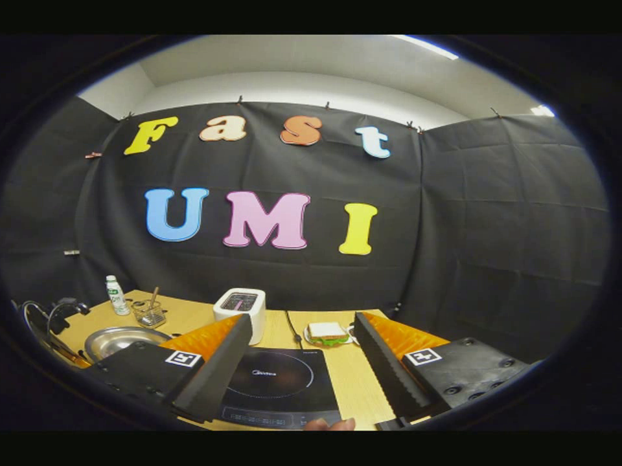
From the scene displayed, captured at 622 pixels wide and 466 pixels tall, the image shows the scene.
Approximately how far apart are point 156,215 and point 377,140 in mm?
1148

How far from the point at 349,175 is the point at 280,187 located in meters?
0.30

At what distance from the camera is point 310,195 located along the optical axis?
794 millimetres

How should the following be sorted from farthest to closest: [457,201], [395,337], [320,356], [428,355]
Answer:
[457,201] → [320,356] → [395,337] → [428,355]

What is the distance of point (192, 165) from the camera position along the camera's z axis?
718 millimetres

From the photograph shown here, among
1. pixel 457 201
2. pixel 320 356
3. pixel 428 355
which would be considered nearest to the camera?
pixel 428 355

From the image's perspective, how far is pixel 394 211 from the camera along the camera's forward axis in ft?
2.80

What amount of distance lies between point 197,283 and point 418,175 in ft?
4.08

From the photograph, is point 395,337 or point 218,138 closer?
point 395,337

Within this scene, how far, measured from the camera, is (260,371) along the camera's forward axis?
11.76 inches

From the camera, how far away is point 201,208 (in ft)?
2.41

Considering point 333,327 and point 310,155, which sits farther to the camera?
point 310,155

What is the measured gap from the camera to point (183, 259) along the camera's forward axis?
0.73 meters

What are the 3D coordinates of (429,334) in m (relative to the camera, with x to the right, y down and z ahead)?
(0.074, 0.067, 0.084)

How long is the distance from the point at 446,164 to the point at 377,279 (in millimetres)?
762

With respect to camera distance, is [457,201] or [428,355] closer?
[428,355]

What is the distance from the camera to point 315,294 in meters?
0.81

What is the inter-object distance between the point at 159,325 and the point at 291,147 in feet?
3.08

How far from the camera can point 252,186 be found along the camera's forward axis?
0.76 m

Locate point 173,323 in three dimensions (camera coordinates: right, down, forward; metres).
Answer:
(-0.477, 0.344, 0.471)

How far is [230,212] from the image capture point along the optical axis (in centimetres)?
75.3

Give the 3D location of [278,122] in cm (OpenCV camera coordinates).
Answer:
(-14.0, -59.8, 75.9)

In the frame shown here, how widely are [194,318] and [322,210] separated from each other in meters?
0.70
